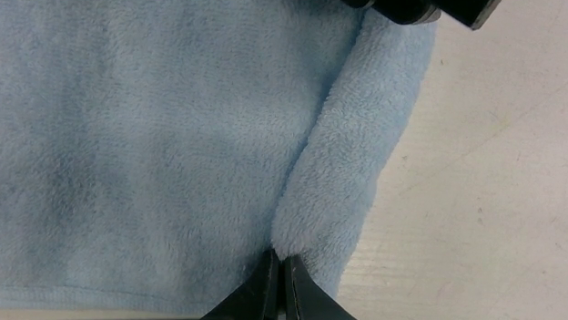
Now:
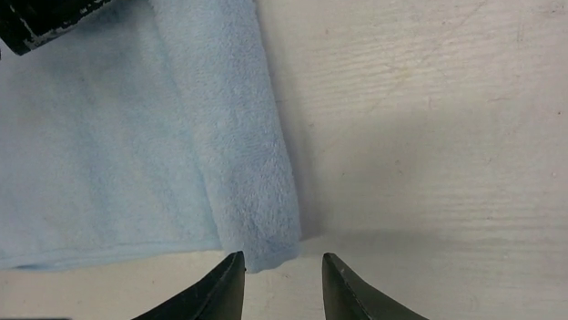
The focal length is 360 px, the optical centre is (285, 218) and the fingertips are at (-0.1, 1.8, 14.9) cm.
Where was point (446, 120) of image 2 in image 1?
[528, 176]
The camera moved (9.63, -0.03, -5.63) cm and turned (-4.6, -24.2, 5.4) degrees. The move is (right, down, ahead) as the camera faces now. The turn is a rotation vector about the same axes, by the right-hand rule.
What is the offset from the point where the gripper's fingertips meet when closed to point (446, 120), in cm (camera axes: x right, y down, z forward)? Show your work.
Match in image 1: (528, 176)
Lens distortion: small
Without the rotation = (528, 176) rotated by (4.6, 24.2, -5.4) degrees = (865, 66)
Parallax in x = 865 − 446 = 419 px
Pixels from centre = 865 − 285 = 580 px
Depth = (focal length × move right − pixels from centre × move ahead) / parallax = (360 × 9.63 − 580 × (-5.63)) / 419 = (3466.8 − (-3265.4)) / 419 = 6732.2 / 419 = 16.1 cm
Right of the camera = (x − centre x) × depth / focal length = (446 − 285) × 16.1 / 360 = 7.2 cm
Down from the camera = (y − centre y) × depth / focal length = (120 − 218) × 16.1 / 360 = -4.4 cm
Offset = (right, down, depth) − fingertips = (7.2, -4.4, 16.1) − (-0.1, 1.8, 14.9) = (7.3, -6.2, 1.2) cm
Would the fingertips close on that exact spot? no
